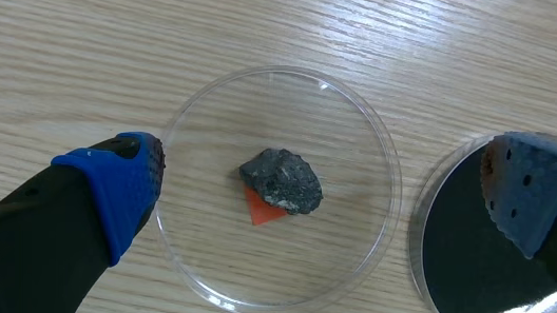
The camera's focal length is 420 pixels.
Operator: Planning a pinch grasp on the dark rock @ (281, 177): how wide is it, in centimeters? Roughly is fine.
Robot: about 3 cm
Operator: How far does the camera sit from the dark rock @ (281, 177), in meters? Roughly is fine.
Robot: about 0.15 m
